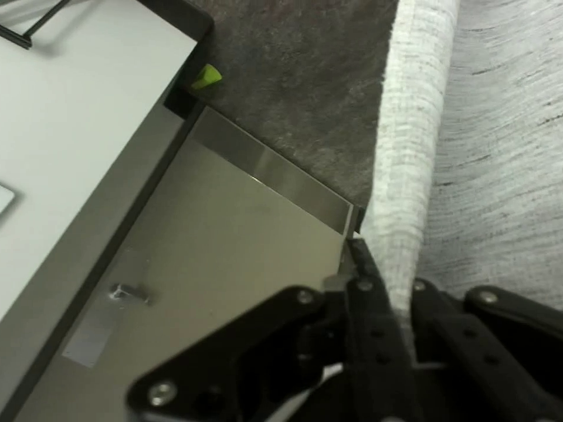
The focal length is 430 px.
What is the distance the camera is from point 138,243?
5.261 ft

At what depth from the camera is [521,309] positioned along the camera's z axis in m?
0.113

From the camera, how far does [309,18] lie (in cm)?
136.1

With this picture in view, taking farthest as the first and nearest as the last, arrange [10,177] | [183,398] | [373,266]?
[10,177]
[373,266]
[183,398]

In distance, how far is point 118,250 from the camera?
61.16 inches

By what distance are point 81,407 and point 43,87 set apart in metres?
0.942

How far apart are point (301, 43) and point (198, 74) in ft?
1.576

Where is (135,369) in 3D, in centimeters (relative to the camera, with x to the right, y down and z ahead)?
(-49.0, 53.4, 144.9)

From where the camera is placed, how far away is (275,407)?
0.365 ft

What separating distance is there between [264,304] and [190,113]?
5.983 feet

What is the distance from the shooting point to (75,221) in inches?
41.99

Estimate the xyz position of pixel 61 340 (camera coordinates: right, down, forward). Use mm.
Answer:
(-684, 403, 1344)

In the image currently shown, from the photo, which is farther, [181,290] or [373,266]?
[181,290]

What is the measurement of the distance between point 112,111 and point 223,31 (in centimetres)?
54.3

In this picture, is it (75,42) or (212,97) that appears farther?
(212,97)

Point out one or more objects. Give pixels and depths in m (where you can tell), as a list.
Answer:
- metal door [189, 251]: 1.674 m
- main cloth [546, 147]

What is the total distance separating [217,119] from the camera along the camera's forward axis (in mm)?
1918

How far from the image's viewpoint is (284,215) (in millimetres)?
1944
